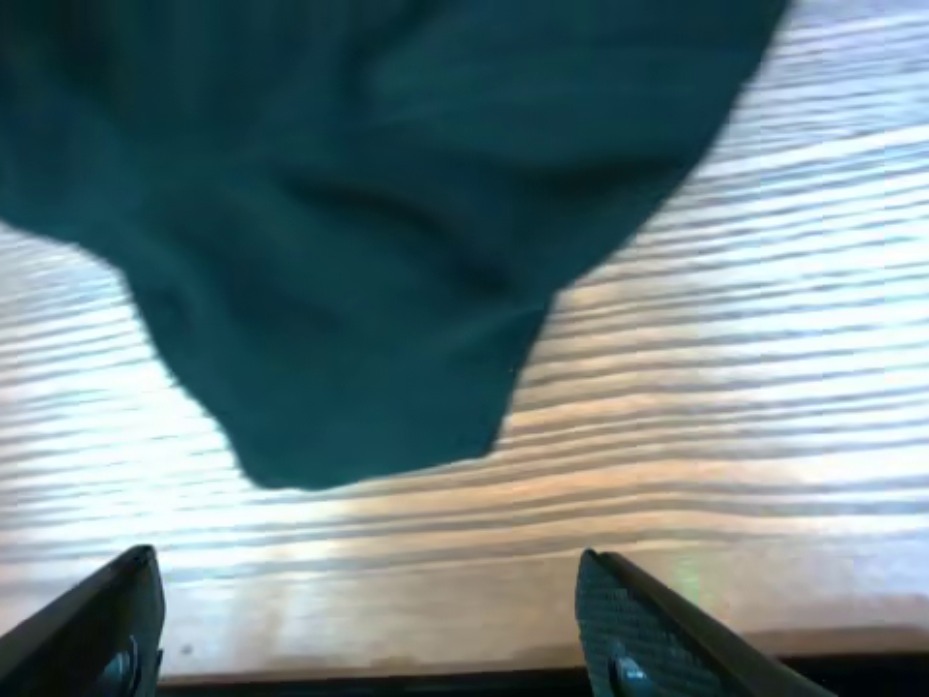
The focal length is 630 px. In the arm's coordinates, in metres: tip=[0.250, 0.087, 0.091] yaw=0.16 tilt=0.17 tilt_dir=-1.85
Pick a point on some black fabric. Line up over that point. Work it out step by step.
Black fabric: pixel (347, 171)
Going straight down, the gripper lands at: (409, 299)
Gap right in the image ≈ -0.017 m
Gap up in the image ≈ 0.030 m
Image right, in the arm's axes = (cos(yaw), sin(yaw)) = (cos(0.16), sin(0.16)) = (0.987, 0.159)
Image up, in the arm's axes = (-sin(yaw), cos(yaw)) = (-0.159, 0.987)
Move = gap right × image right + gap up × image up = -0.017 × (0.987, 0.159) + 0.030 × (-0.159, 0.987) = (-0.022, 0.027) m
New position = tip + move = (0.250, 0.087) + (-0.022, 0.027) = (0.228, 0.114) m
Distance to move = √((-0.022)² + 0.027²) = 0.035 m
Lined up already (within 0.02 m)? 0.035 ≥ 0.02, so no
